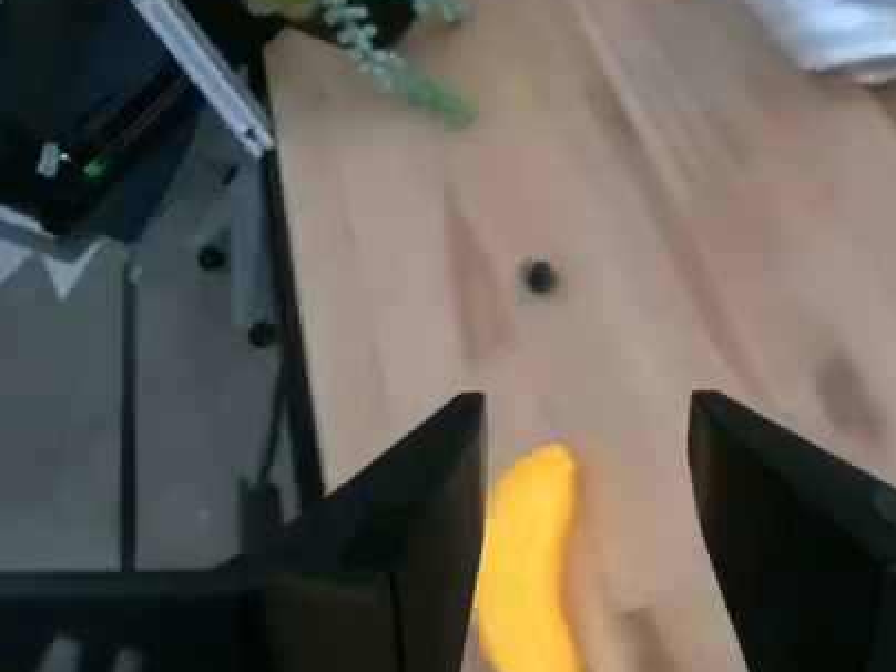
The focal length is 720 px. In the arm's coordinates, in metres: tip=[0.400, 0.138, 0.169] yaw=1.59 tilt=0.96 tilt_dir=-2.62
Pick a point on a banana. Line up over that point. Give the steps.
Banana: pixel (526, 562)
Going straight down, the gripper lands at: (858, 533)
Offset right in the picture ≈ -0.114 m
Offset up in the picture ≈ -0.006 m
Picture right, in the arm's axes = (cos(yaw), sin(yaw)) = (cos(1.59), sin(1.59)) = (-0.019, 1.000)
Picture up, in the arm's axes = (-sin(yaw), cos(yaw)) = (-1.000, -0.019)
Move = offset right × picture right + offset up × picture up = -0.114 × (-0.019, 1.000) + (-0.006) × (-1.000, -0.019) = (0.008, -0.114) m
New position = tip + move = (0.400, 0.138) + (0.008, -0.114) = (0.408, 0.024) m
Length of the move = √(0.008² + (-0.114)²) = 0.114 m
Lined up to begin with (within 0.02 m)? 0.114 ≥ 0.02, so no
